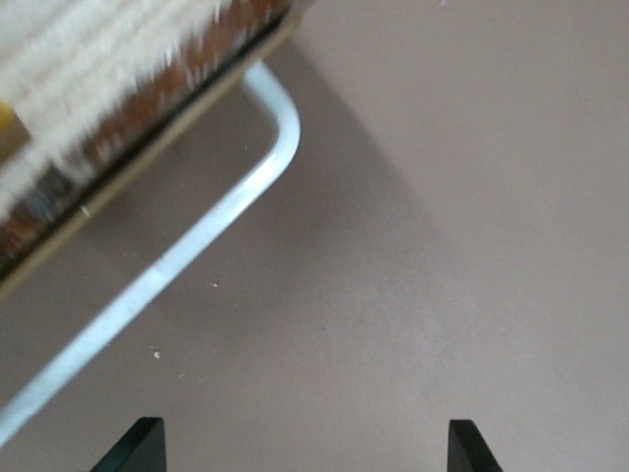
What is the depth value of the point at column 203, row 415? Report lengths in millimetres. A rough figure will do. Format: JSON
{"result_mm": 298}
Give me the depth of the point at column 260, row 446. Report lengths in millimetres. A rough figure will do. Format: JSON
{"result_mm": 308}
I'd like to know the distance between the point at column 203, row 415 and the point at column 349, row 311. Report lengths in millimetres. A rough figure will do. Format: JSON
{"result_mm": 113}
what is distance of the point at column 416, row 47 to the camera
Report lengths in millimetres. A rough figure will do. Format: JSON
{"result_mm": 321}
the depth at the point at column 497, row 100? Report lengths in millimetres. A rough figure will do. Format: JSON
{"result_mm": 337}
depth of the point at column 349, row 311
Report lengths in millimetres. A rough figure will do. Format: JSON
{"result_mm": 318}
